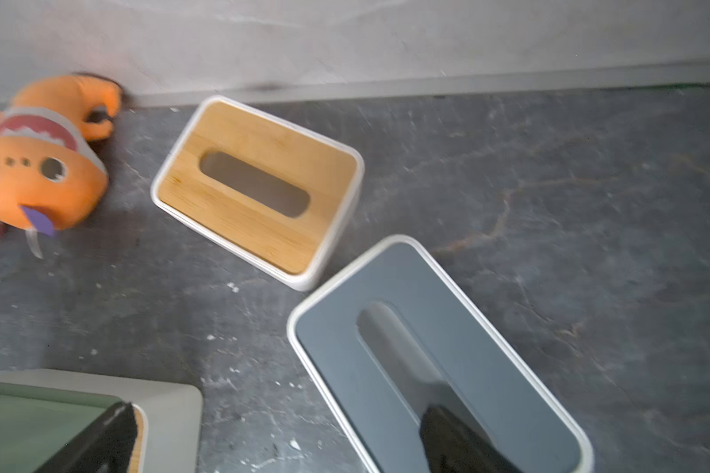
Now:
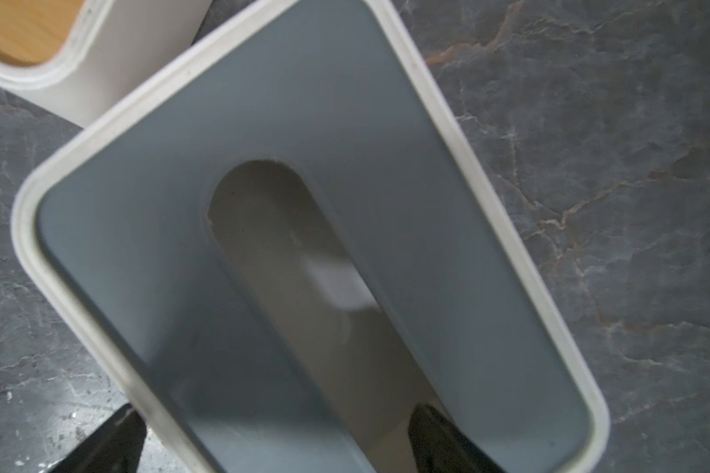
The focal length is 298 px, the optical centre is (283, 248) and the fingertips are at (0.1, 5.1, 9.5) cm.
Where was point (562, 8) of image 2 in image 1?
[533, 213]
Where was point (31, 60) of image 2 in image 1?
[296, 272]
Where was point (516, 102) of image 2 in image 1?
[517, 262]
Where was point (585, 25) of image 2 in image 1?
[552, 219]
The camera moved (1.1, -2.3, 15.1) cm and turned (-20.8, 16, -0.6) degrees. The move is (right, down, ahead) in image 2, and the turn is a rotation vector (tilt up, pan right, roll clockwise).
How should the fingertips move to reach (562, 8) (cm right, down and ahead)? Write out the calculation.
Match in image 1: (533, 213)
Lens distortion: small
Corrected for the turn = (533, 213) rotated by (20.8, -16, 0.6) degrees = (433, 112)
Shift in x = 433 − 562 = -129 px
Pixels from centre = 433 − 283 = 150 px
Depth = (focal length × move right − pixels from centre × move ahead) ÷ shift = (298 × 1.1 − 150 × 15.1) ÷ (-129) = (327.8 − 2265) ÷ (-129) = -1937.2 ÷ (-129) = 15.0 cm
Right of the camera ≈ 14.1 cm
Down from the camera ≈ -11.3 cm
From the fingertips = (right, down, depth) − fingertips = (14.1, -11.3, 15.0) − (0.1, 5.1, 9.5) = (14.0, -16.4, 5.5) cm
Between the fingers? no
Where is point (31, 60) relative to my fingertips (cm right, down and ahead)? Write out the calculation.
Match in image 1: (296, 272)
Lens distortion: small
Corrected for the turn = (296, 272) rotated by (20.8, -16, 0.6) degrees = (210, 159)
Shift in x = 210 − 31 = 179 px
Pixels from centre = 210 − 283 = -73 px
Depth = (focal length × move right − pixels from centre × move ahead) ÷ shift = (298 × 1.1 − (-73) × 15.1) ÷ 179 = (327.8 − (-1102.3)) ÷ 179 = 1430.1 ÷ 179 = 8.0 cm
Right of the camera ≈ -6.8 cm
Down from the camera ≈ -4.7 cm
From the fingertips = (right, down, depth) − fingertips = (-6.8, -4.7, 8.0) − (0.1, 5.1, 9.5) = (-6.9, -9.8, -1.5) cm
Between the fingers? no
